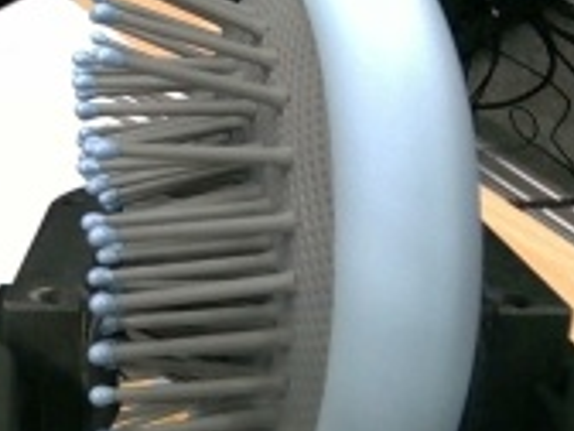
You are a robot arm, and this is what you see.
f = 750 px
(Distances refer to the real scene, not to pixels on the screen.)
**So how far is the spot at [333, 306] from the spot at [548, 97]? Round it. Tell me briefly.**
Close to 162 cm.

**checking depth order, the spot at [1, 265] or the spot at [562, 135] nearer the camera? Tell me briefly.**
The closer one is the spot at [1, 265].

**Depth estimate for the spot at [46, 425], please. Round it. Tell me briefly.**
I'd estimate 7 cm.

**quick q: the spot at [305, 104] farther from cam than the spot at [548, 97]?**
no

